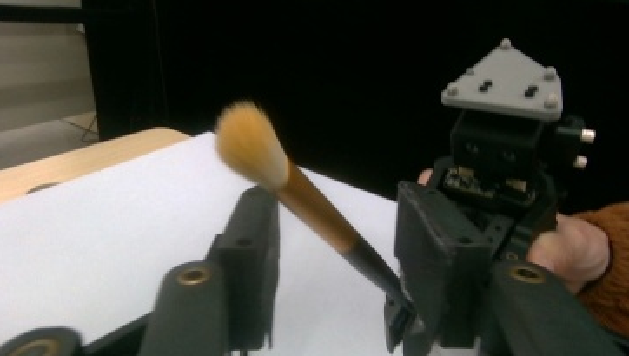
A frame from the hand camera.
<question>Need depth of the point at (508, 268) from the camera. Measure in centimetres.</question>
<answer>7.0 cm</answer>
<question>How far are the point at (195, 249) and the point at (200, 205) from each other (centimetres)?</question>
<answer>7.7 cm</answer>
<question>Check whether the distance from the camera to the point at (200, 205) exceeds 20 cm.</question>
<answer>yes</answer>
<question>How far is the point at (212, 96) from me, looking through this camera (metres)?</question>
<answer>1.357 m</answer>
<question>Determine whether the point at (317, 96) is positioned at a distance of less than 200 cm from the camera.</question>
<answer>yes</answer>
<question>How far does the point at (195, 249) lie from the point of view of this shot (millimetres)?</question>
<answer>352 mm</answer>
